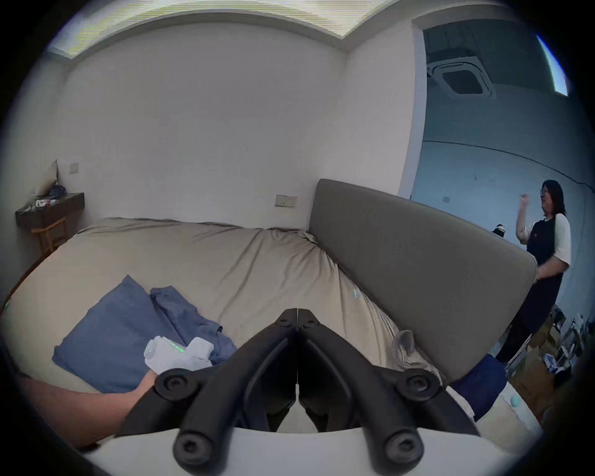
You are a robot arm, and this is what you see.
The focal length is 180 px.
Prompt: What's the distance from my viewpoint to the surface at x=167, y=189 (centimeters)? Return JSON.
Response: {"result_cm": 110.8}

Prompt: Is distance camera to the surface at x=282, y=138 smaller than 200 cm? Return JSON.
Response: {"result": true}

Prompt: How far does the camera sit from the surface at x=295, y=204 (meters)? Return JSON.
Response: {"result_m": 1.505}

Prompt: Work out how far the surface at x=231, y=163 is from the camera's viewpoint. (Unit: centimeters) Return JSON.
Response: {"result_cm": 120.8}

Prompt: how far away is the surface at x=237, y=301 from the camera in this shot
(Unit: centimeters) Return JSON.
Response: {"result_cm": 63.2}

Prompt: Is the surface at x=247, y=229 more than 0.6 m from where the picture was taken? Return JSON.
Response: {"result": true}

